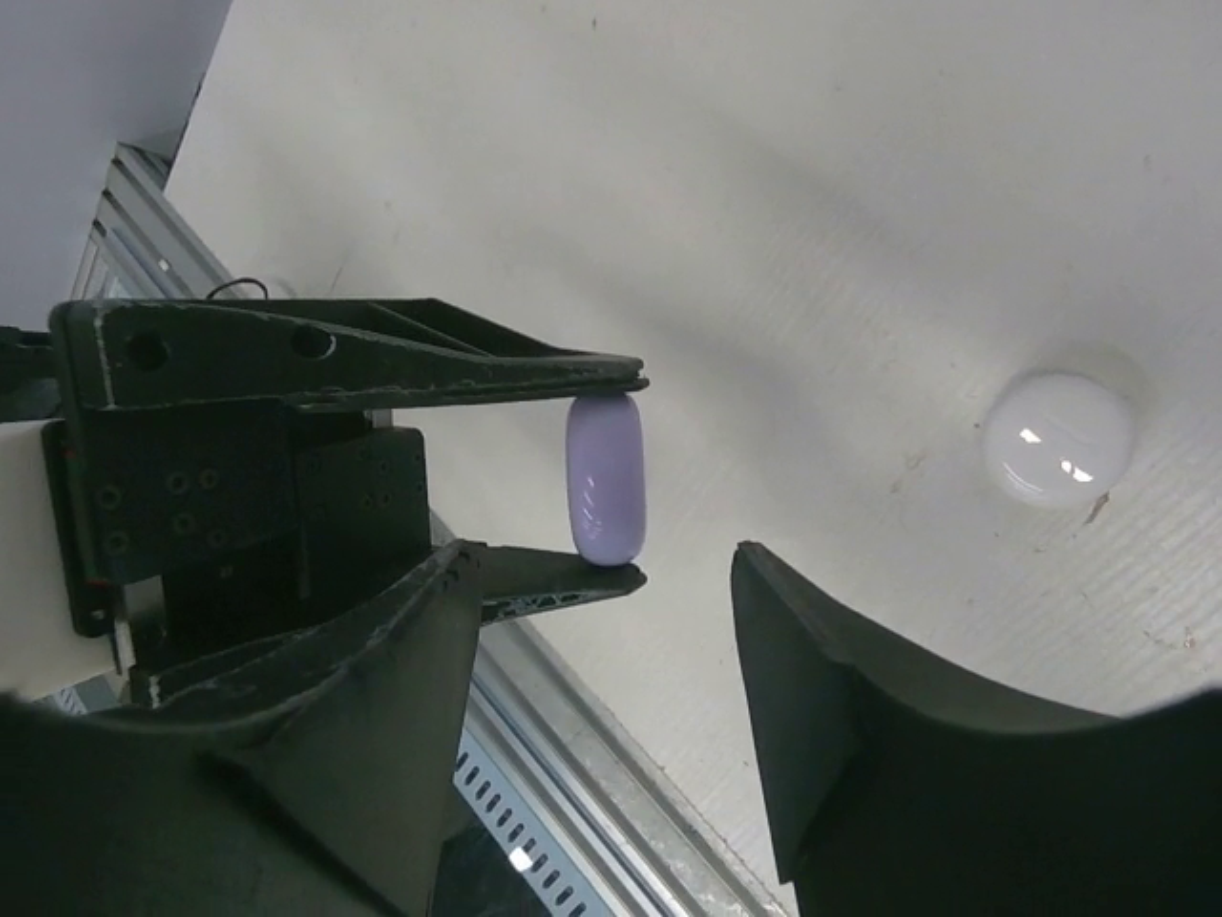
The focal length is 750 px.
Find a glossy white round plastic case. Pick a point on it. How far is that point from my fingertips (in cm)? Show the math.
Where the fingertips would meet: at (606, 552), depth: about 14.9 cm
Glossy white round plastic case: at (1058, 430), depth: about 27.5 cm
Forward = object depth - fingertip depth = 27.5 - 14.9 = 12.6 cm
Right of the fingertips: about 16.7 cm
Down from the fingertips: about -3.0 cm
Straight-line distance = sqrt(forward^2 + right^2 + down^2) = sqrt(12.6^2 + 16.7^2 + (-3.0)^2) = 21.1 cm
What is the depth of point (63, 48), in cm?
53.7
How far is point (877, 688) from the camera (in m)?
0.07
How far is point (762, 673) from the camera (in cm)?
11.3
